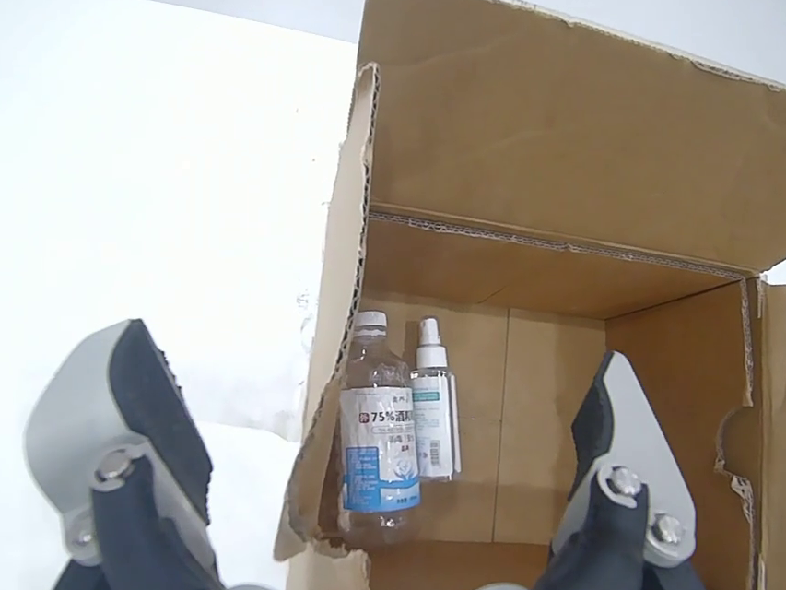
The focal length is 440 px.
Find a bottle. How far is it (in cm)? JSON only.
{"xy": [378, 437], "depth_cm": 33.5}
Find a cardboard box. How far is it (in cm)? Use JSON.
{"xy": [557, 187], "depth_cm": 23.9}
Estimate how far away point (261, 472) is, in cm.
37.8
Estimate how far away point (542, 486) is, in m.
0.42
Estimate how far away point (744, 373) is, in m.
0.30
